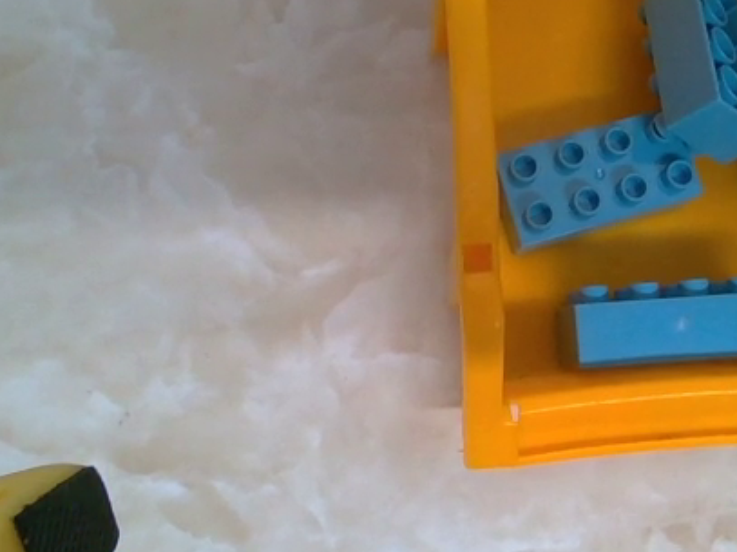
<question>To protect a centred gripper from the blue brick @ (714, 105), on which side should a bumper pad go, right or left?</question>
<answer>right</answer>
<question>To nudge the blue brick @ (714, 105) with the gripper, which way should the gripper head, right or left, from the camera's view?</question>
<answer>right</answer>
